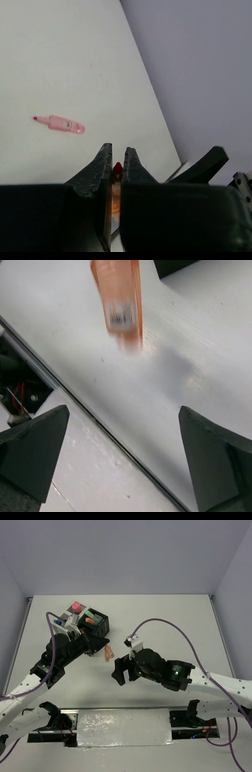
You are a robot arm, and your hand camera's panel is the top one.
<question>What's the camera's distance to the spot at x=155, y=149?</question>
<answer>Looks like 0.68m.</answer>
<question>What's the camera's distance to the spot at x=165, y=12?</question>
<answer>Looks like 0.74m.</answer>
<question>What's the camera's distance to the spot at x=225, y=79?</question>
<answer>Looks like 0.67m.</answer>
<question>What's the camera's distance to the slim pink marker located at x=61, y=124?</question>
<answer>Looks like 0.42m.</answer>
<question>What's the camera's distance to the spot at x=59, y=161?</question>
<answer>Looks like 0.40m.</answer>
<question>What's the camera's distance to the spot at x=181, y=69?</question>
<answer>Looks like 0.75m.</answer>
